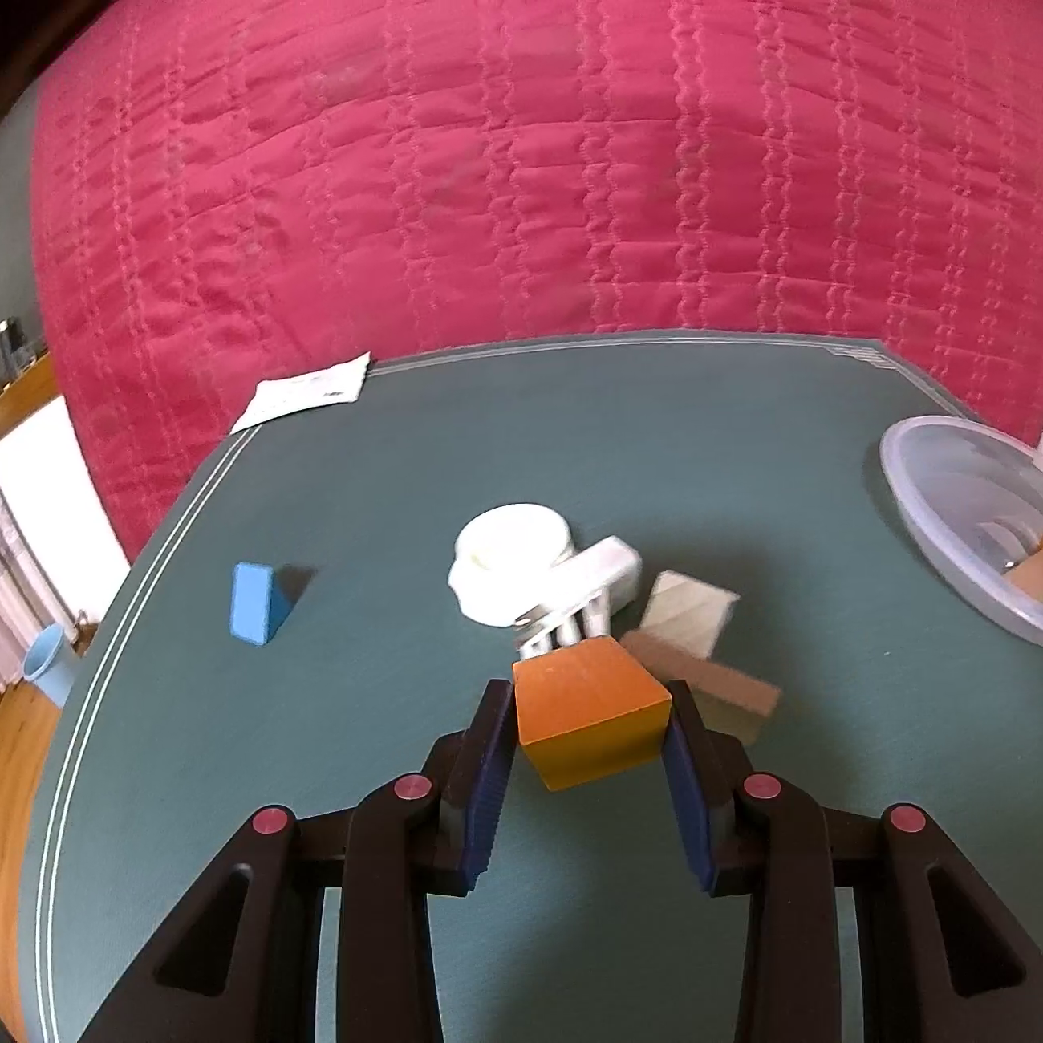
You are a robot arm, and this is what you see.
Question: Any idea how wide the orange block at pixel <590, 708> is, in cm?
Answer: I'd estimate 3.2 centimetres.

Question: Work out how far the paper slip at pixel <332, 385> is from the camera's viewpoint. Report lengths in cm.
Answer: Close to 43.0 centimetres.

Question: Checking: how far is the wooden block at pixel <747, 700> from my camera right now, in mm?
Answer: Looks like 153 millimetres.

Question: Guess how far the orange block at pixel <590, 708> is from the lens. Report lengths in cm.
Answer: Roughly 10.0 centimetres from the viewpoint.

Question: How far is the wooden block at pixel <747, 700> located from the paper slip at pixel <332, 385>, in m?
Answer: Roughly 0.476 metres in a straight line.

